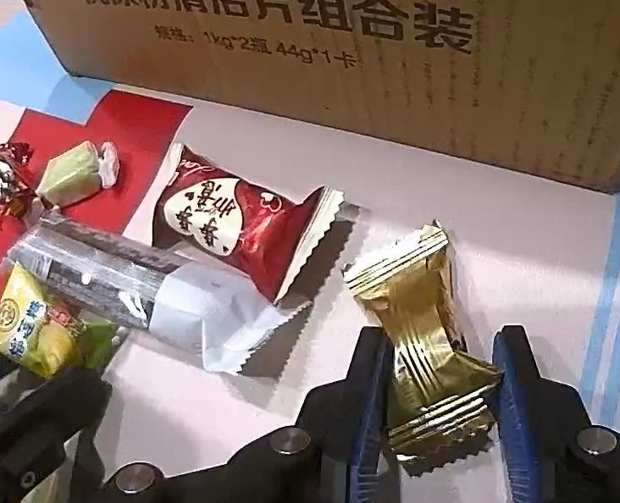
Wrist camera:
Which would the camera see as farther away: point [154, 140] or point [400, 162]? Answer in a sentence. Point [154, 140] is the more distant one.
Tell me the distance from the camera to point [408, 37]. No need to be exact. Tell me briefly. Estimated at 11 cm.
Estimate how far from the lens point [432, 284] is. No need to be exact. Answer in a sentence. I'd estimate 12 cm.
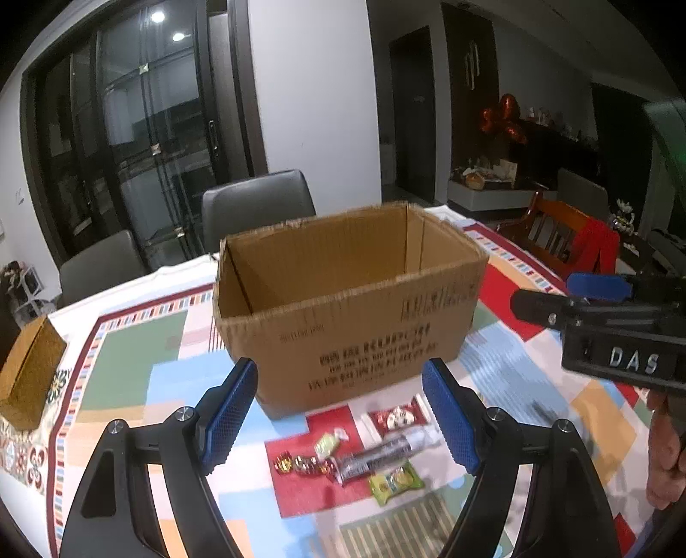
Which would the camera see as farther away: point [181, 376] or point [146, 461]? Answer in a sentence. Point [181, 376] is the more distant one.
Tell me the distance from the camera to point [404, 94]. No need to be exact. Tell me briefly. Estimated at 249 cm.
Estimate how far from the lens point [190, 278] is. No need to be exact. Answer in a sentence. I'd estimate 52 cm.
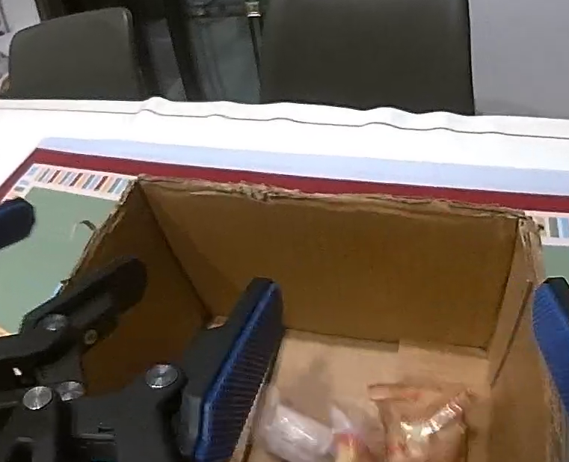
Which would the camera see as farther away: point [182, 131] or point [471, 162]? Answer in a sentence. Point [182, 131] is the more distant one.
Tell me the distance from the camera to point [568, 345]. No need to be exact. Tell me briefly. Estimated at 9 cm.
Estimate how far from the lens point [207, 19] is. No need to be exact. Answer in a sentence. I'd estimate 152 cm.
